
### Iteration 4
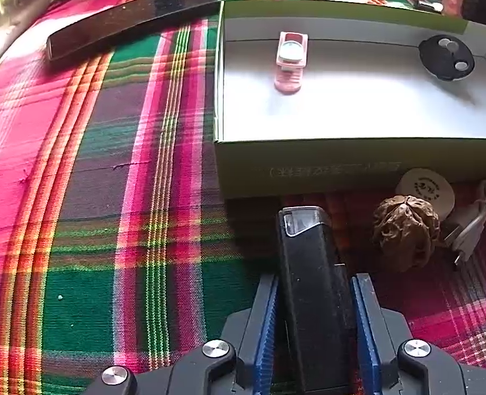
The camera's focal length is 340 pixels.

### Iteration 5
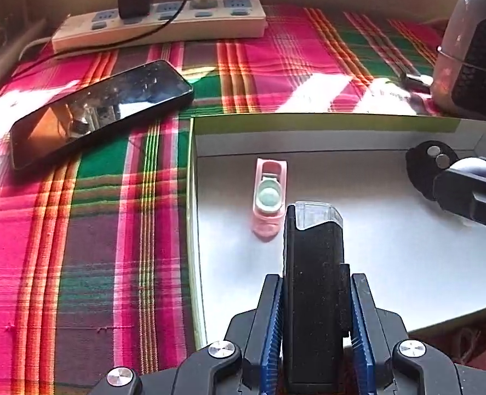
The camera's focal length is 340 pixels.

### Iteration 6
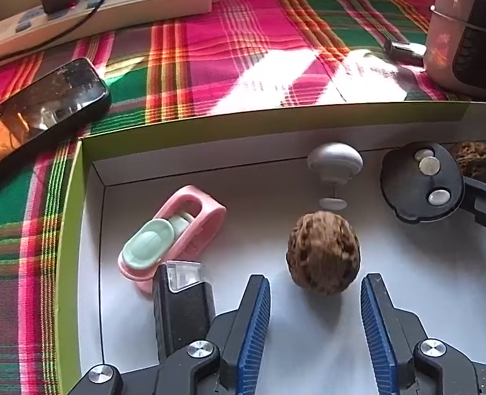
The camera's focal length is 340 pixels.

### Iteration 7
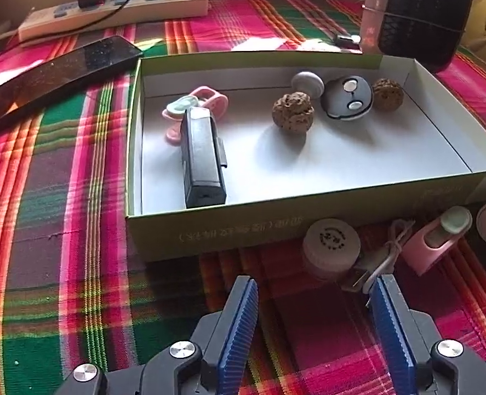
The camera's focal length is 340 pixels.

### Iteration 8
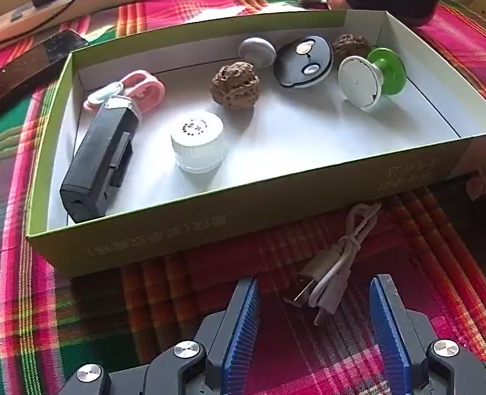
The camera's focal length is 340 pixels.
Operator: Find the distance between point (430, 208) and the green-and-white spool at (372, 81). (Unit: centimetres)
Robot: approx. 8.1 centimetres
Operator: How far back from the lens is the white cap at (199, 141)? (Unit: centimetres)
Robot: approx. 15.8 centimetres
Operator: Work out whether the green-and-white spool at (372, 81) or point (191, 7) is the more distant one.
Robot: point (191, 7)
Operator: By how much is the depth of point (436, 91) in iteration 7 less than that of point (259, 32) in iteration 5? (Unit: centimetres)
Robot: 11.0 centimetres
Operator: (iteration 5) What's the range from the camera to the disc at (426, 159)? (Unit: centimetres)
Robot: approx. 20.8 centimetres
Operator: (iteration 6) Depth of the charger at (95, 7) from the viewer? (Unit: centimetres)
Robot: approx. 25.0 centimetres
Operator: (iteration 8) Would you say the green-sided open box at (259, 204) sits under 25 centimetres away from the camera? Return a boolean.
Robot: true
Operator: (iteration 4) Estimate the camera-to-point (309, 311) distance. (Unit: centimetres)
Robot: approx. 9.7 centimetres
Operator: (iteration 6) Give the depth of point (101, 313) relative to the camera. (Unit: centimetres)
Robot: approx. 12.9 centimetres
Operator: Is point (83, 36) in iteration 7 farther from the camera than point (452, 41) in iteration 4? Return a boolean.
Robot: true
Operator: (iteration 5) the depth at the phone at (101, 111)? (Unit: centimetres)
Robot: approx. 24.9 centimetres
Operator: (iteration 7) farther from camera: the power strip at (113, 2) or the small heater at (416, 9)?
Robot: the power strip
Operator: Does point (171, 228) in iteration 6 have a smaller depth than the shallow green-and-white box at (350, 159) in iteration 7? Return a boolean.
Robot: true
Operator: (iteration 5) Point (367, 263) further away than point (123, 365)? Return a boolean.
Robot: true
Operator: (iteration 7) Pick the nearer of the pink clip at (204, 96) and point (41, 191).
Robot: point (41, 191)
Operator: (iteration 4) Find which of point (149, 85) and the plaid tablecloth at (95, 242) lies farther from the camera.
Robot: point (149, 85)
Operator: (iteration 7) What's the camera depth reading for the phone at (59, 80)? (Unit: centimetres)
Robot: approx. 25.3 centimetres
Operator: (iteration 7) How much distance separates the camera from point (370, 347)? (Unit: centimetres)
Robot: approx. 13.6 centimetres
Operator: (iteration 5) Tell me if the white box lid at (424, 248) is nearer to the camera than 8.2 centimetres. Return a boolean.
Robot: false
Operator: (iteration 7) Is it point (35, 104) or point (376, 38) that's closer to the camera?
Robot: point (35, 104)
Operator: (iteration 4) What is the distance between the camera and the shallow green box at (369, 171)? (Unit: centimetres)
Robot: approx. 14.1 centimetres
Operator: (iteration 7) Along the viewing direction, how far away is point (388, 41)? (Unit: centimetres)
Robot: approx. 29.7 centimetres
